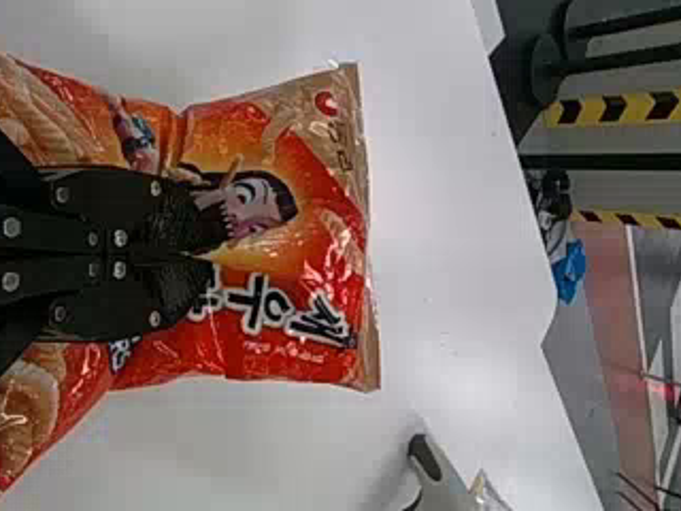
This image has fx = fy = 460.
pixel column 575, row 56 depth from viewpoint = 2.3 metres
lens-to-pixel column 622, row 81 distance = 2.0 metres
pixel column 675, row 175 depth value = 2.0 metres
distance between pixel column 243, row 418 and pixel column 203, row 92 = 0.2 metres
lens-to-pixel column 679, row 431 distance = 6.5 metres
depth at pixel column 243, row 418 = 0.3 metres
depth at pixel column 599, row 248 = 3.0 metres
